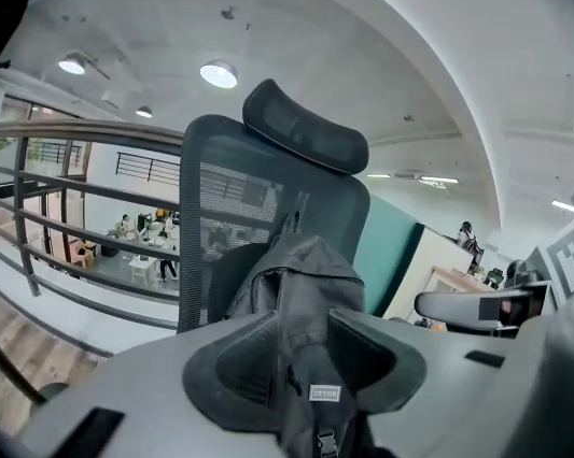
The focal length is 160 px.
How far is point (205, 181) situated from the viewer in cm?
28.6

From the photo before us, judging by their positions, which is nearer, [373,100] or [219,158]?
[219,158]

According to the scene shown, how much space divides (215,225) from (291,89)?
14.400ft

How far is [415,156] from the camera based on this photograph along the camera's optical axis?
374.7cm

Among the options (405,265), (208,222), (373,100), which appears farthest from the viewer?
(373,100)

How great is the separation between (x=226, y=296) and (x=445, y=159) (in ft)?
18.279

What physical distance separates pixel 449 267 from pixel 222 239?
5.591 ft

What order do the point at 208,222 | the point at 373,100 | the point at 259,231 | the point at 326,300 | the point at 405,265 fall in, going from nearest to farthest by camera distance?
the point at 326,300
the point at 208,222
the point at 259,231
the point at 405,265
the point at 373,100

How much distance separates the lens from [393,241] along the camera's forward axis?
710mm

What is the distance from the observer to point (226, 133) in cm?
29.9

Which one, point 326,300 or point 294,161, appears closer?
point 326,300

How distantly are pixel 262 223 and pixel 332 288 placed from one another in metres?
0.194

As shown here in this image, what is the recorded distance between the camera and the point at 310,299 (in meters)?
0.235

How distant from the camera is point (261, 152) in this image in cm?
33.9

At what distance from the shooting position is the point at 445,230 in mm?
4093

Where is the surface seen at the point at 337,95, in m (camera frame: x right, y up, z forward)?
(1.058, 2.996, 2.908)

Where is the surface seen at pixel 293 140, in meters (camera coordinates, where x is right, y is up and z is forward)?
(0.013, 0.219, 0.372)

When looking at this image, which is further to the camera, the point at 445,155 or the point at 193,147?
the point at 445,155

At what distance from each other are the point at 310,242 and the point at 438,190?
22.337ft

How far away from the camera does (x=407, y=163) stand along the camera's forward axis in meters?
4.304

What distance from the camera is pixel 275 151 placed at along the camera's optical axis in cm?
35.7

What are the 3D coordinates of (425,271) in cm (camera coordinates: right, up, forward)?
(94.4, -29.1, 86.4)

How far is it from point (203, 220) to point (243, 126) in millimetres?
218
